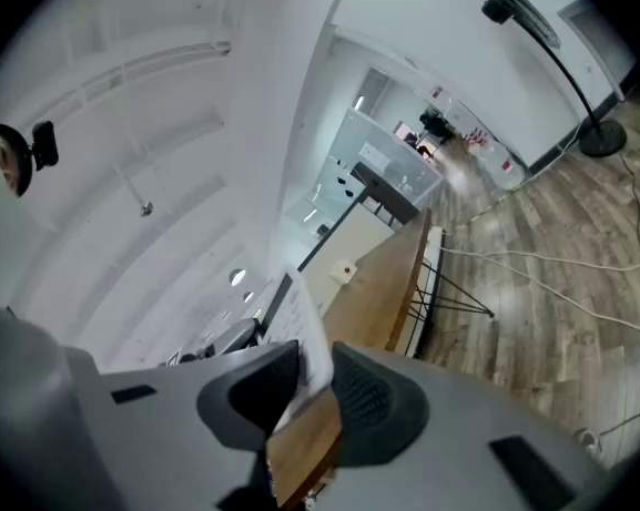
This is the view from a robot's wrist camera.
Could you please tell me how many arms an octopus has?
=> An octopus has eight arms.
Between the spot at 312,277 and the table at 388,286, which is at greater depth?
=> the spot at 312,277
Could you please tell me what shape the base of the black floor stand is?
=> Round, like a disc
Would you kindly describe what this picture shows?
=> A tilted wide-angle view from a gripper shows its dark fingertips around a white object near a wooden-topped table, in a bright white room with a wood-look floor and glass partitions.
